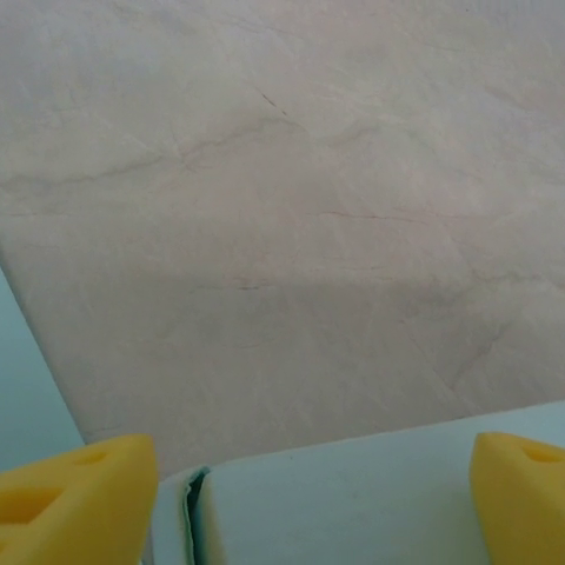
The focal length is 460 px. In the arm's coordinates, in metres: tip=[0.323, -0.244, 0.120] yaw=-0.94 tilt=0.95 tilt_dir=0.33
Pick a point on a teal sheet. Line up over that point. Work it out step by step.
Teal sheet: at (377, 499)
Where the gripper would land: (312, 458)
Gap right in the image ≈ 0.011 m
Gap up in the image ≈ -0.008 m
Image right, in the arm's axes = (cos(yaw), sin(yaw)) = (cos(-0.94), sin(-0.94)) = (0.590, -0.808)
Image up, in the arm's axes = (-sin(yaw), cos(yaw)) = (0.808, 0.590)
Move = gap right × image right + gap up × image up = 0.011 × (0.590, -0.808) + (-0.008) × (0.808, 0.590) = (0.000, -0.014) m
Goal = tip + move = (0.323, -0.244) + (0.000, -0.014) = (0.323, -0.258) m
Length of the move = √(0.000² + (-0.014)²) = 0.014 m
Lined up before moving (within 0.02 m)? 0.014 < 0.02, so yes
